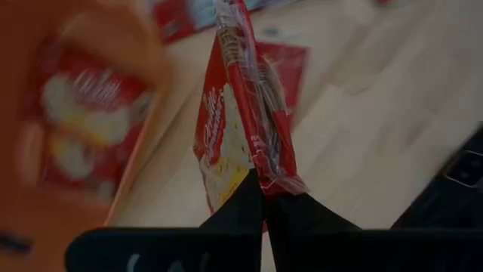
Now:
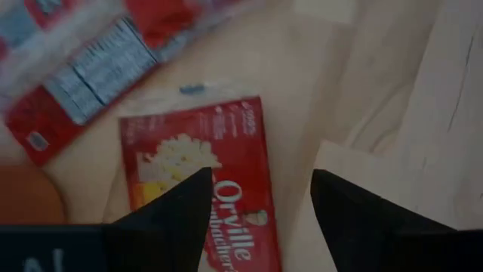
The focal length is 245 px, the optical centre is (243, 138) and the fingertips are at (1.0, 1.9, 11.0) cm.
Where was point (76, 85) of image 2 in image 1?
[204, 5]
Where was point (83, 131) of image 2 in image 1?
[195, 34]
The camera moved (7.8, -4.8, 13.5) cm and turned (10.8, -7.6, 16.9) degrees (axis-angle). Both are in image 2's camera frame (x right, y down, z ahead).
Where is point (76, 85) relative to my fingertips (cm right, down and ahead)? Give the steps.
Match in image 1: (204, 5)
Lens distortion: small
Corrected for the turn = (204, 5) rotated by (-10.8, 7.6, -16.9) degrees = (211, 72)
Disparity in x = 211 − 76 = 135 px
Pixels from centre = 211 − 243 = -32 px
Depth = (focal length × move right − pixels from centre × move ahead) ÷ disparity = (245 × 7.8 − (-32) × 13.5) ÷ 135 = (1911 − (-432)) ÷ 135 = 2343 ÷ 135 = 17.4 cm
Right of the camera = (x − centre x) × depth ÷ focal length = (76 − 243) × 17.4 ÷ 245 = -11.9 cm
Down from the camera = (y − centre y) × depth ÷ focal length = (85 − 138) × 17.4 ÷ 245 = -3.8 cm
Offset = (right, down, depth) − fingertips = (-11.9, -3.8, 17.4) − (1.0, 1.9, 11.0) = (-12.9, -5.7, 6.4) cm
Is that point where the fingertips would close? no
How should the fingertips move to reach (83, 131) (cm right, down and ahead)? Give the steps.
Match in image 1: (195, 34)
Lens distortion: small
Corrected for the turn = (195, 34) rotated by (-10.8, 7.6, -16.9) degrees = (210, 98)
Disparity in x = 210 − 83 = 127 px
Pixels from centre = 210 − 243 = -33 px
Depth = (focal length × move right − pixels from centre × move ahead) ÷ disparity = (245 × 7.8 − (-33) × 13.5) ÷ 127 = (1911 − (-445.5)) ÷ 127 = 2356.5 ÷ 127 = 18.6 cm
Right of the camera ≈ -12.3 cm
Down from the camera ≈ -0.5 cm
Offset = (right, down, depth) − fingertips = (-12.3, -0.5, 18.6) − (1.0, 1.9, 11.0) = (-13.3, -2.4, 7.6) cm
Is that point where the fingertips would close? no
